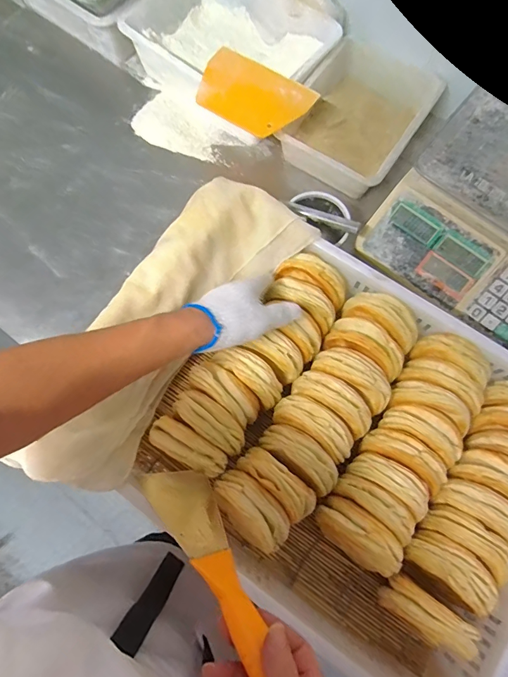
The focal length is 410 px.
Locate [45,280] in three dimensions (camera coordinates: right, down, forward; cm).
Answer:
(-34.7, -9.7, 67.9)

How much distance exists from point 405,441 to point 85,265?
56.2 centimetres

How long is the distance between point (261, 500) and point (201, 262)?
32.4 centimetres

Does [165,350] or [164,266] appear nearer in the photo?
[165,350]

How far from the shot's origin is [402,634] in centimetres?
51.8

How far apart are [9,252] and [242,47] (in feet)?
2.134

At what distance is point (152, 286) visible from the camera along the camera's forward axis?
0.540m

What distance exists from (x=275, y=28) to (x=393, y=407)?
0.808 m

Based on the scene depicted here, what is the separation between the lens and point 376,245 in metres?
0.657

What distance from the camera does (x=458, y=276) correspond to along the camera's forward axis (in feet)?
2.057

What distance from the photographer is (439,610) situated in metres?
0.447

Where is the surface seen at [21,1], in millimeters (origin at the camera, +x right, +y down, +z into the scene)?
(-534, -773, 934)

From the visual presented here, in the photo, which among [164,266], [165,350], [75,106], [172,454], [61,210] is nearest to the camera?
[165,350]

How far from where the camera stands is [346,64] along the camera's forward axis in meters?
0.812

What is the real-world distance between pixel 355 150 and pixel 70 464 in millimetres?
704

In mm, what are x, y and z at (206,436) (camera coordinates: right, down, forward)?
(-56, 117, 486)

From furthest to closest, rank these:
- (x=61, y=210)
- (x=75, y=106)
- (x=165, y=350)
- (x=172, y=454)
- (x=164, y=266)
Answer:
(x=75, y=106)
(x=61, y=210)
(x=164, y=266)
(x=172, y=454)
(x=165, y=350)

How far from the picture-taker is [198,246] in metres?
0.559

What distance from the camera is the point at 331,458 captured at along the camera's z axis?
0.501m

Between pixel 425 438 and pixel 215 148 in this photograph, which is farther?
pixel 215 148

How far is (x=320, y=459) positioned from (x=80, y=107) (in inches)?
31.74

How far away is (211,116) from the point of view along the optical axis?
2.576 ft
